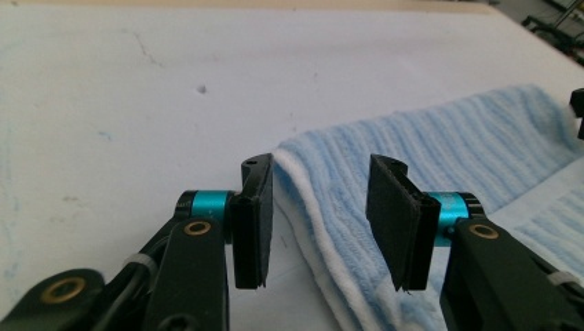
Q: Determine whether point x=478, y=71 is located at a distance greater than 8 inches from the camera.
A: yes
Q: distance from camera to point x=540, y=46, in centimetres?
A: 42.5 centimetres
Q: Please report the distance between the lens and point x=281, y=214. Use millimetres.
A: 128 millimetres
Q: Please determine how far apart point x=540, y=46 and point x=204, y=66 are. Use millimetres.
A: 485 millimetres
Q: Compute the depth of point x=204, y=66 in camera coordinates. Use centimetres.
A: 19.1 centimetres
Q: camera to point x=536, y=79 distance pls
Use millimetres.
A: 342 millimetres
